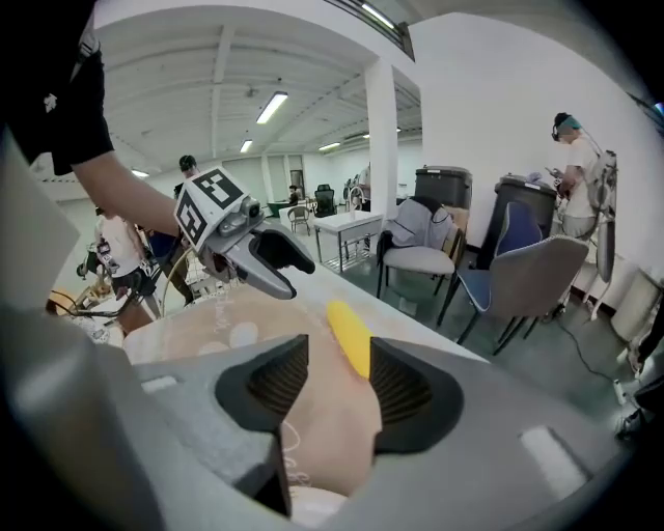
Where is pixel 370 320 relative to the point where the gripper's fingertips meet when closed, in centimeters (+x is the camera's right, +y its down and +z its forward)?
(7.1, 6.0, 18.0)

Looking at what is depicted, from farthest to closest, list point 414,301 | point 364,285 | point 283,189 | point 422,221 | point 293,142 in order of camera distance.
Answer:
1. point 283,189
2. point 293,142
3. point 364,285
4. point 414,301
5. point 422,221

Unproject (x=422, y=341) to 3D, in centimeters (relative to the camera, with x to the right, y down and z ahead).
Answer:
(14.5, 13.5, 23.0)

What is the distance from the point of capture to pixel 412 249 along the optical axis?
1034 mm

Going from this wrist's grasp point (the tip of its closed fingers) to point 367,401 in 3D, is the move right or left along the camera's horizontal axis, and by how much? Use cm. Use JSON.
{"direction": "right", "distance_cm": 4.7}

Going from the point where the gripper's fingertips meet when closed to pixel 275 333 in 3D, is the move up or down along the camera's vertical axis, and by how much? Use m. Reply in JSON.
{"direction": "down", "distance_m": 0.082}

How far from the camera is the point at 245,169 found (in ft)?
14.831

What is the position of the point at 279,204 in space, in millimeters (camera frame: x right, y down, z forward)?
(-1955, -1942, 4966)

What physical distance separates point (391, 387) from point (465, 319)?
131.2 centimetres

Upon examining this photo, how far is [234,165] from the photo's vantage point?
427.9cm

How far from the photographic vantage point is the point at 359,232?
1618mm

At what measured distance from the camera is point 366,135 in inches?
148.53

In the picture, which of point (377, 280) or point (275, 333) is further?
point (377, 280)

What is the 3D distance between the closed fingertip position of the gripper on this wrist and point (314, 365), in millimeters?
157

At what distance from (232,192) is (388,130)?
1.845 metres

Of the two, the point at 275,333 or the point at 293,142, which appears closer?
the point at 275,333

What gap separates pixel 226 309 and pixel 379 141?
6.229ft

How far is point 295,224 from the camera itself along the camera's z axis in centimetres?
370.2

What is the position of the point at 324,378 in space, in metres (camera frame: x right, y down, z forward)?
(-0.019, 0.170, 0.198)

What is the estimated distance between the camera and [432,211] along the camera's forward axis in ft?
3.279

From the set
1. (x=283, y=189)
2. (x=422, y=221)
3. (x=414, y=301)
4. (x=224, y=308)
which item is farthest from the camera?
(x=283, y=189)

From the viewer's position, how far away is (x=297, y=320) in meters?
0.299

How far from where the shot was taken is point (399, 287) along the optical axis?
4.488ft

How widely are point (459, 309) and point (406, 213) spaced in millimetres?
874

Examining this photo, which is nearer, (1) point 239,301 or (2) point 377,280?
(1) point 239,301

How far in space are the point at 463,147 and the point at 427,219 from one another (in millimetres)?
1518

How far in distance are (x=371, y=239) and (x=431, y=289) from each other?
38.03 inches
